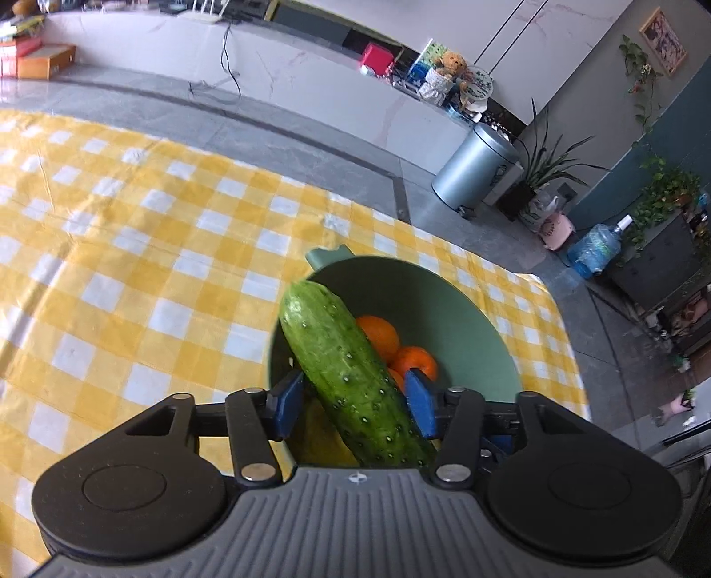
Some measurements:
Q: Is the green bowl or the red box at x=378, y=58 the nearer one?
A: The green bowl.
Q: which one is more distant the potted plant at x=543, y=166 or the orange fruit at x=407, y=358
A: The potted plant.
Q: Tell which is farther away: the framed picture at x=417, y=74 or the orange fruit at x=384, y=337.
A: The framed picture.
